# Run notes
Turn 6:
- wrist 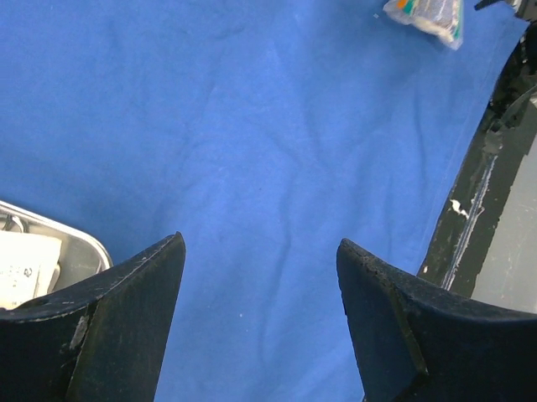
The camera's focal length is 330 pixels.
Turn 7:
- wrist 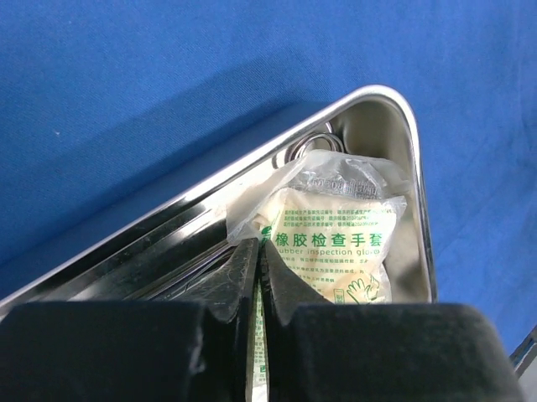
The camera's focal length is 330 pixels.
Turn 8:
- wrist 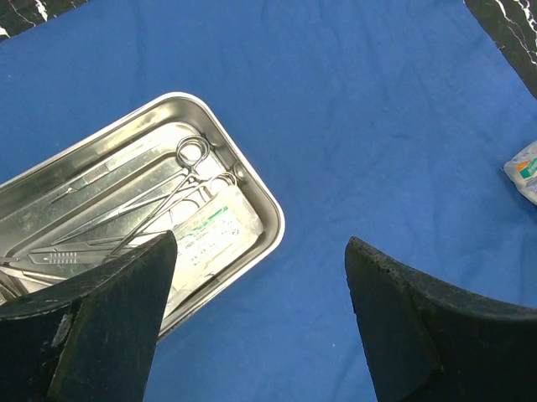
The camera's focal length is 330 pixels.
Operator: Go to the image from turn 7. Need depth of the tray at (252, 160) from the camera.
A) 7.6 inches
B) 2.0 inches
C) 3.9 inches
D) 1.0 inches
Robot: C
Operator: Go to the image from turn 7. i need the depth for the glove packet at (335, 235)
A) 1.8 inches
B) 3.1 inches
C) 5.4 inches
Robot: C
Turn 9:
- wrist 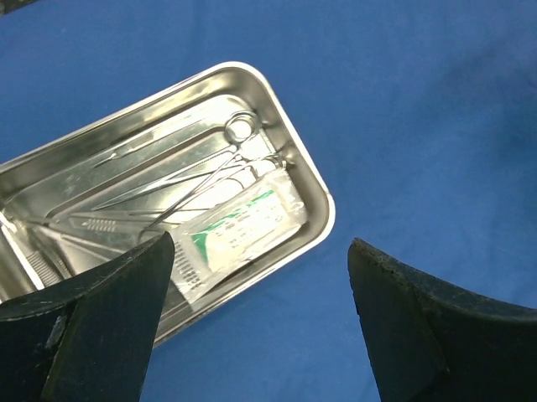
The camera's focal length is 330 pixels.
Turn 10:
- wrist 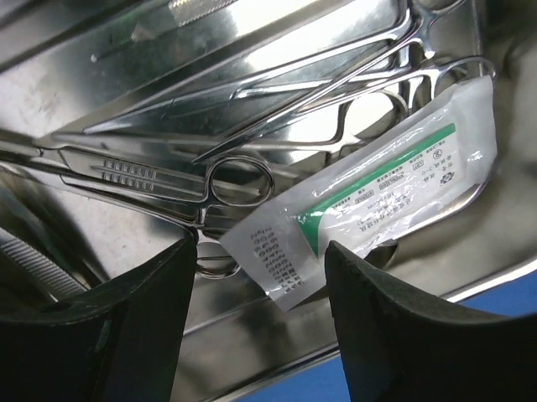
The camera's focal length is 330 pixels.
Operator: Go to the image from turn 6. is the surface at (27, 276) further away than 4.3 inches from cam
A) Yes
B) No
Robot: A
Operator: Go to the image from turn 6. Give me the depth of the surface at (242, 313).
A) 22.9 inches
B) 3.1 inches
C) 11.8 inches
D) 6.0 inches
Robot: C
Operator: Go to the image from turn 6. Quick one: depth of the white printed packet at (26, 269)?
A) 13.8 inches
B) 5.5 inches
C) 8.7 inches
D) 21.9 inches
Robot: C
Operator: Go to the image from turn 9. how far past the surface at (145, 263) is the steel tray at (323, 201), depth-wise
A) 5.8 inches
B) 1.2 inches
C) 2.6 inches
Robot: A
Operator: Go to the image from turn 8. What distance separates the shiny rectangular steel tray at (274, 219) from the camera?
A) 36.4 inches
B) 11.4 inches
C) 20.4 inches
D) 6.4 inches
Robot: B
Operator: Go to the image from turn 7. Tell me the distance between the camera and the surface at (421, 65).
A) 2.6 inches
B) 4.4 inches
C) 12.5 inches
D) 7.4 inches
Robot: D
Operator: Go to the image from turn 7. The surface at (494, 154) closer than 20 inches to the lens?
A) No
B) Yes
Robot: B
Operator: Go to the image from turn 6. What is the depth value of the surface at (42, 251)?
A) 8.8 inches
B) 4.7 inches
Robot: A
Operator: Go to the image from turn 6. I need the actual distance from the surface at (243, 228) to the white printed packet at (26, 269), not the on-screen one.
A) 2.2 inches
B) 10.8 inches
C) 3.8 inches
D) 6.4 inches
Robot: D
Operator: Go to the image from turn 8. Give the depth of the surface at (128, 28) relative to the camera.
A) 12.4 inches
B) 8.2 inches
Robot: A
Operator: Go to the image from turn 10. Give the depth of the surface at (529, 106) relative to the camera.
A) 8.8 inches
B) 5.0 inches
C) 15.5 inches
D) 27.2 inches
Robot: B
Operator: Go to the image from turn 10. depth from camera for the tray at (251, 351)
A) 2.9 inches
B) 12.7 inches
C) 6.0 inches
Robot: C
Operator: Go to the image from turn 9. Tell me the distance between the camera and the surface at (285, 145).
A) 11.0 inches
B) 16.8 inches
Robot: A
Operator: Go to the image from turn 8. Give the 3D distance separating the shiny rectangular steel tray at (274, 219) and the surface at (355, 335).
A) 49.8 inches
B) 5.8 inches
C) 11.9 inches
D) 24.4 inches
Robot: B
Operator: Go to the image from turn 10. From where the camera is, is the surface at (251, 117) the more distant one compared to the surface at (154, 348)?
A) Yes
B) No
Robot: A
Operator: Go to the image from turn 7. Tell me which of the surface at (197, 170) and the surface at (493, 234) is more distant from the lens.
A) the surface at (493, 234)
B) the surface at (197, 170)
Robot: A
